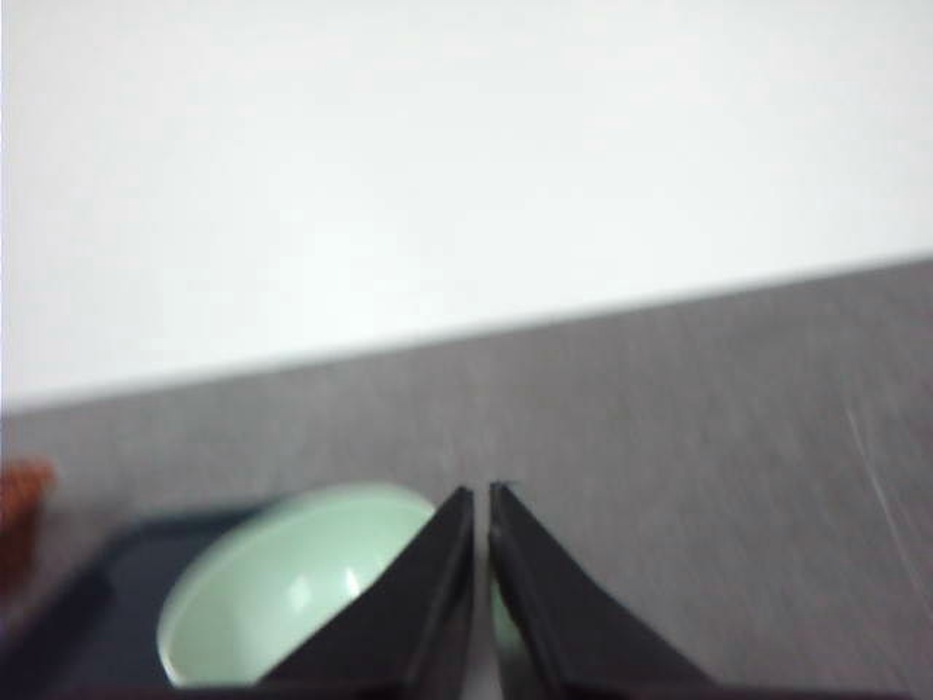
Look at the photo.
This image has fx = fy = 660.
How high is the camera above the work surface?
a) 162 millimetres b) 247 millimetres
b) 247 millimetres
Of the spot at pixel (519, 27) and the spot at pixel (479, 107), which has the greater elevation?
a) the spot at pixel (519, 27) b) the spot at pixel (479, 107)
a) the spot at pixel (519, 27)
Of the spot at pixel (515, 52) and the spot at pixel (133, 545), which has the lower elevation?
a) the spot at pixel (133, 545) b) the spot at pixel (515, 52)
a) the spot at pixel (133, 545)
